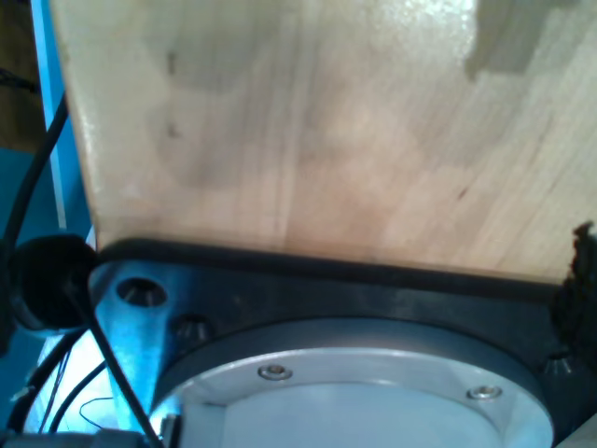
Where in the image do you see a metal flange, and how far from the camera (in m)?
(372,384), 0.141 m

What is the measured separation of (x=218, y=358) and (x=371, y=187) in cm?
5.7

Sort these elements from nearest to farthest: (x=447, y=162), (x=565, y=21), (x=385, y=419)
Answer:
(x=565, y=21) → (x=447, y=162) → (x=385, y=419)

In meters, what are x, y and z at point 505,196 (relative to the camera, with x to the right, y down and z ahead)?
(0.044, -0.007, 0.120)

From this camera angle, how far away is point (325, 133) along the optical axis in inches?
4.30

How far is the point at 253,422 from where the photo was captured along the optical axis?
0.140m

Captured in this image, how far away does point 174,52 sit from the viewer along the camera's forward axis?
0.098m

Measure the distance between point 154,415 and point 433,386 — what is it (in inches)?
3.02

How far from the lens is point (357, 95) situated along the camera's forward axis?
0.103m

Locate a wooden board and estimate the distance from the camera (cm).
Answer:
(317, 131), 10.9 cm

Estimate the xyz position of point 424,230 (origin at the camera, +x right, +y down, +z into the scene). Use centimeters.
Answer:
(2.9, 0.0, 12.8)

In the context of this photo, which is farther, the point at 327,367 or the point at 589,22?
the point at 327,367

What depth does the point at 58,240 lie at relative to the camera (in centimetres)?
14.8

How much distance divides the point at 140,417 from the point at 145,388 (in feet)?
0.067

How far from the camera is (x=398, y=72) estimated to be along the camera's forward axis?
10.0 cm

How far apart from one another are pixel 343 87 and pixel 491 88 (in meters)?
0.026

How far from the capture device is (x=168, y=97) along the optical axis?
0.104m

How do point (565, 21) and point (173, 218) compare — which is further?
point (173, 218)

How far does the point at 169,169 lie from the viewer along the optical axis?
117mm
